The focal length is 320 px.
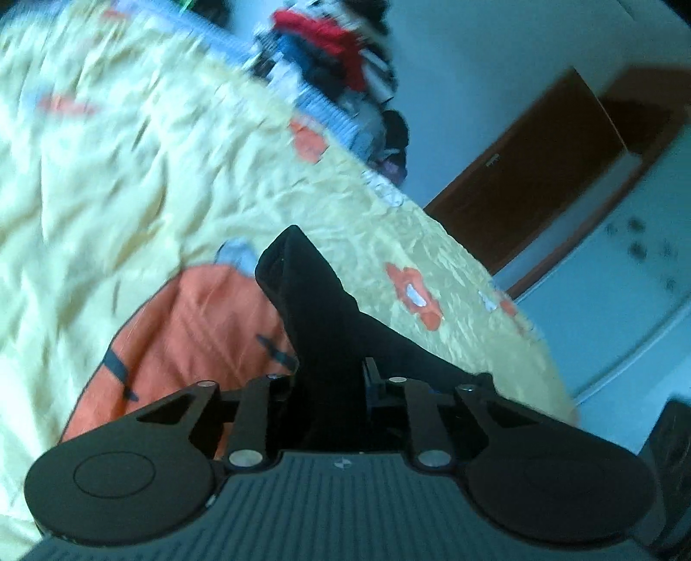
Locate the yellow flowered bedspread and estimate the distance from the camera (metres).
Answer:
[130, 164], 0.189 metres

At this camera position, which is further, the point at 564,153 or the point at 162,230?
the point at 564,153

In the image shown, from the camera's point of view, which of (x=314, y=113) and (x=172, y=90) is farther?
(x=314, y=113)

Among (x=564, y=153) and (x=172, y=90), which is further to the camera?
(x=564, y=153)

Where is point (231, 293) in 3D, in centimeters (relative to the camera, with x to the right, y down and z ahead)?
(-6.9, 0.2, 19.5)

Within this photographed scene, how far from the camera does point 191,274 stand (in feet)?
0.594

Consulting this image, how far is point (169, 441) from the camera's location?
0.060 metres

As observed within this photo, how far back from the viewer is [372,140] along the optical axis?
1.797 m

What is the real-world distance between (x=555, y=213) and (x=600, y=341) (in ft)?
5.695

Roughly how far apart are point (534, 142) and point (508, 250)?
3.125 feet

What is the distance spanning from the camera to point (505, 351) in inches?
19.09

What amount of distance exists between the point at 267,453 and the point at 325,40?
1825mm

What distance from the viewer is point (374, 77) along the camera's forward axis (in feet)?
5.453

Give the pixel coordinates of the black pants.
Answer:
(315, 311)

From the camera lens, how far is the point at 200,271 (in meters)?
0.187

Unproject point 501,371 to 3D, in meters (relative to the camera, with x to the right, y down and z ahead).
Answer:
(0.236, 0.118, 0.421)

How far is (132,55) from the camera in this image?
0.903 feet

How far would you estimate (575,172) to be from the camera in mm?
2015

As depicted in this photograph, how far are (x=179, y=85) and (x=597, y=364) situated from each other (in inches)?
55.46

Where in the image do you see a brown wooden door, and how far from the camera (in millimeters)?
(540,173), 2104 millimeters
